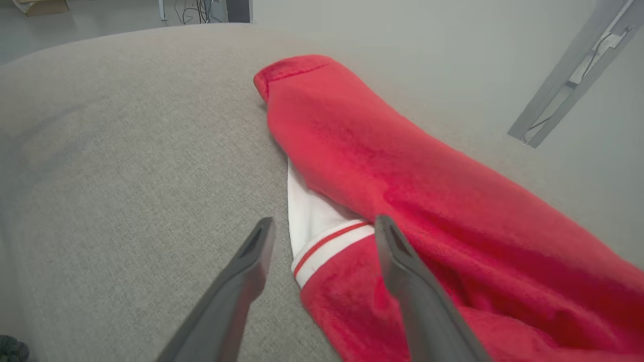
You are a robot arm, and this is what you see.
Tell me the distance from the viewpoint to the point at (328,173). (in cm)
Its depth is about 16.7cm.
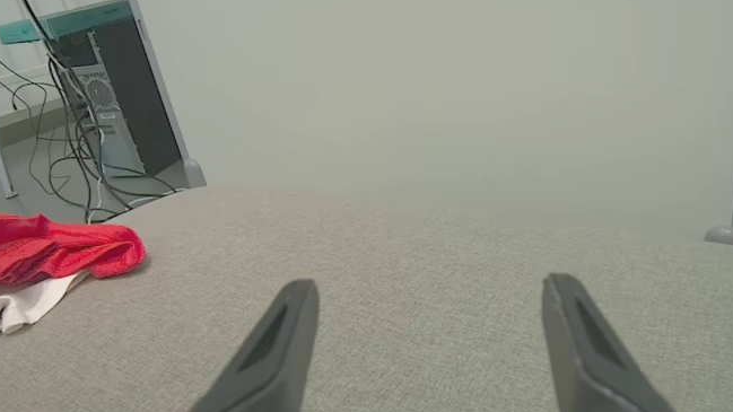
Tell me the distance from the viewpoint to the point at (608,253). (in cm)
Its depth is about 36.7cm.
